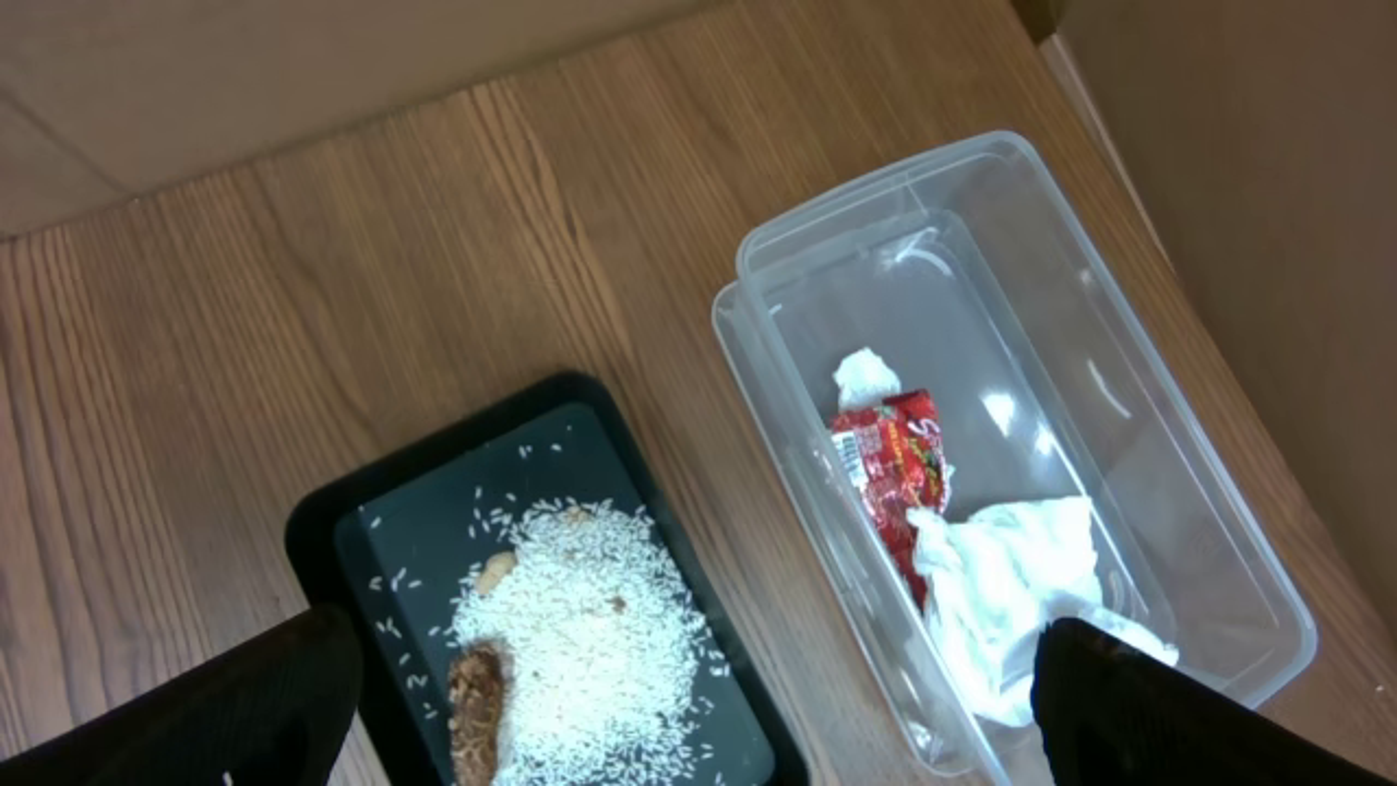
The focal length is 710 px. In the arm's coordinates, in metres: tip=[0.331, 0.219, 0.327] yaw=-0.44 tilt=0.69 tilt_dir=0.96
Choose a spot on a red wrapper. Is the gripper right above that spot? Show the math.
Red wrapper: at (885, 435)
Spot straight below the gripper: (615, 576)
Gap right in the image ≈ 0.150 m
Gap up in the image ≈ 0.081 m
Image right, in the arm's axes = (cos(yaw), sin(yaw)) = (cos(-0.44), sin(-0.44)) = (0.905, -0.426)
Image up, in the arm's axes = (-sin(yaw), cos(yaw)) = (0.426, 0.905)
Move = gap right * image right + gap up * image up = 0.150 * (0.905, -0.426) + 0.081 * (0.426, 0.905) = (0.170, 0.009) m
Goal = tip + move = (0.331, 0.219) + (0.170, 0.009) = (0.501, 0.228) m
Length of the move = sqrt(0.170^2 + 0.009^2) = 0.170 m
Lined up (within 0.02 m)? 0.170 >= 0.02, so no
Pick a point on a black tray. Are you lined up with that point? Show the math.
Black tray: at (385, 522)
Spot straight below the gripper: (615, 576)
Gap right in the image ≈ -0.131 m
Gap up in the image ≈ 0.028 m
Image right, in the arm's axes = (cos(yaw), sin(yaw)) = (cos(-0.44), sin(-0.44)) = (0.905, -0.426)
Image up, in the arm's axes = (-sin(yaw), cos(yaw)) = (0.426, 0.905)
Move = gap right * image right + gap up * image up = -0.131 * (0.905, -0.426) + 0.028 * (0.426, 0.905) = (-0.107, 0.081) m
Goal = tip + move = (0.331, 0.219) + (-0.107, 0.081) = (0.224, 0.300) m
Length of the move = sqrt((-0.107)^2 + 0.081^2) = 0.134 m
Lined up (within 0.02 m)? 0.134 >= 0.02, so no
